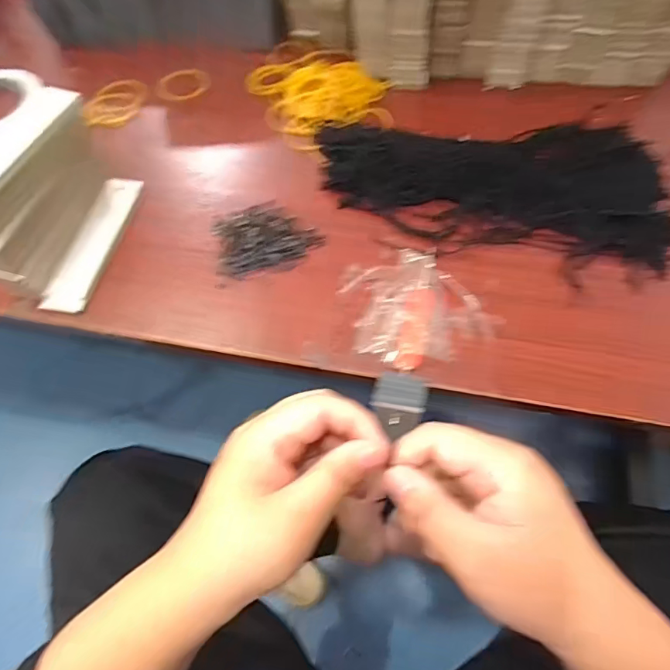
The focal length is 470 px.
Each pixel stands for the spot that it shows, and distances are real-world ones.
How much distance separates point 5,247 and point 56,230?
4.8cm

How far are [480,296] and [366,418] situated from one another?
0.179 meters

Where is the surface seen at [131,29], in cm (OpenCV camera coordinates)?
(-23.1, -34.7, 52.9)

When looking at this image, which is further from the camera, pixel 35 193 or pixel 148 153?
pixel 148 153

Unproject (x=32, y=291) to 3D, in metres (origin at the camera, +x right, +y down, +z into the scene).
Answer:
(-0.239, -0.035, 0.371)

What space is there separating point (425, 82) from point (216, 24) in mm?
244

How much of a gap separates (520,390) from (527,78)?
0.334 meters

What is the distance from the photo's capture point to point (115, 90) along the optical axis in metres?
0.494

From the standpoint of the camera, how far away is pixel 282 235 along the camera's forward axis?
1.283 ft

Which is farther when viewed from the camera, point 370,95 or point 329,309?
point 370,95

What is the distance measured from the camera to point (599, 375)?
324mm

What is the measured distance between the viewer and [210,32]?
52.6 centimetres

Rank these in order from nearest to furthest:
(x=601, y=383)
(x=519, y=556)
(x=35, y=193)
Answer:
1. (x=519, y=556)
2. (x=601, y=383)
3. (x=35, y=193)

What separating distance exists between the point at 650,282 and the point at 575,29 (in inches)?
9.66

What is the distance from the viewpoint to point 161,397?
1.221 metres

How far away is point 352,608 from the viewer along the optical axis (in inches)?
35.18

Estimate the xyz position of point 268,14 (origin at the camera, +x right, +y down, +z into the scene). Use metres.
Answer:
(-0.071, -0.339, 0.492)

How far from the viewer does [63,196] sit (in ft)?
1.253

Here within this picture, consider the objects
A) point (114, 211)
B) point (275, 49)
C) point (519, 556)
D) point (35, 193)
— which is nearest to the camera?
point (519, 556)

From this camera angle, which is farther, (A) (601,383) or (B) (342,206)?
(B) (342,206)

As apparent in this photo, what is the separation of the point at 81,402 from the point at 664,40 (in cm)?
127.4

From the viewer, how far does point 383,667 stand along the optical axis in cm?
84.7

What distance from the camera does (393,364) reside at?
331 millimetres
